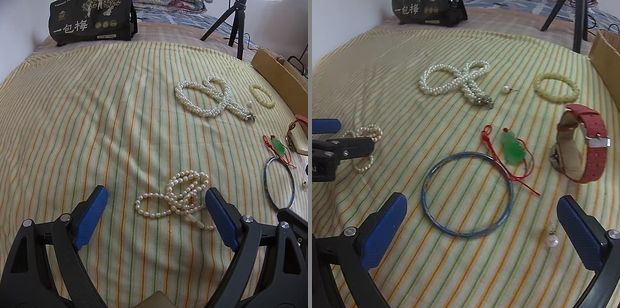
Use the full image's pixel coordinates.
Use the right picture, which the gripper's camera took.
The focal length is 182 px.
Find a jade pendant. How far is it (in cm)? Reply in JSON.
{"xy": [512, 150], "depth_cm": 15.4}
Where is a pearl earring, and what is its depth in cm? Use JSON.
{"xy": [553, 239], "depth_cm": 10.7}
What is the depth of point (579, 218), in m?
0.077
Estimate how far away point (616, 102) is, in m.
0.186
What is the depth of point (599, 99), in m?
0.194
